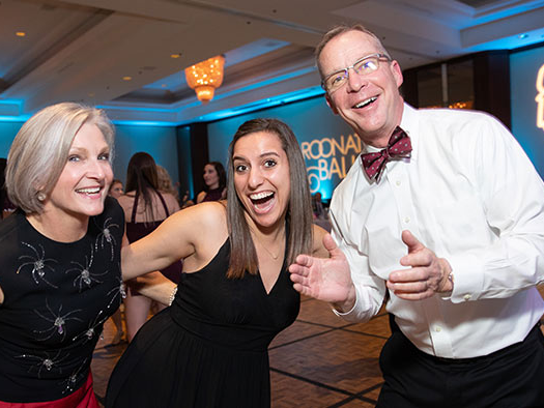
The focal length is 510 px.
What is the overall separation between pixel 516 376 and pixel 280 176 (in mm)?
977

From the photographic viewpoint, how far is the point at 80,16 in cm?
773

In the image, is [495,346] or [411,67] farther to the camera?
[411,67]

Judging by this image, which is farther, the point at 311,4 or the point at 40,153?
the point at 311,4

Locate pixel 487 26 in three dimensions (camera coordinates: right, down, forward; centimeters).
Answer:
(362, -299, 866)

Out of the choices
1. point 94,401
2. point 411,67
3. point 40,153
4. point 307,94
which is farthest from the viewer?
point 307,94

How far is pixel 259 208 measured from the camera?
72.5 inches

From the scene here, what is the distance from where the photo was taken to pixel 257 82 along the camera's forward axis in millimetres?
12214

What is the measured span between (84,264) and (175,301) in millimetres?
468

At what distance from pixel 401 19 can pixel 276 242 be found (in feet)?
22.4

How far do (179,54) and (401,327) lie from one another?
7899 millimetres

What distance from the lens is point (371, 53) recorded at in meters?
1.66

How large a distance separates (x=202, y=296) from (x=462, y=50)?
8.66 meters

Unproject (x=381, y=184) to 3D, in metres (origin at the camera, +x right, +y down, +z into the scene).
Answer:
(0.36, -0.06, 1.67)

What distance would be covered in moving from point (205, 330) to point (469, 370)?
0.88 meters

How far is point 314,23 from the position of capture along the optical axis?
731 centimetres

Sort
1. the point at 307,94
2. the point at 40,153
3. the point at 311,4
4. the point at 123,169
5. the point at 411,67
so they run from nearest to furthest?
1. the point at 40,153
2. the point at 311,4
3. the point at 411,67
4. the point at 307,94
5. the point at 123,169

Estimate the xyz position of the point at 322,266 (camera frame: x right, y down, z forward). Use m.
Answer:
(0.16, 0.19, 1.57)

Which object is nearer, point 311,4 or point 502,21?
point 311,4

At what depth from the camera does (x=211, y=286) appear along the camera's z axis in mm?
1803

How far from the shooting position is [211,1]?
20.5ft

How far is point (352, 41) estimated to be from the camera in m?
1.66

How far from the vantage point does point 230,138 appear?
15.1 meters
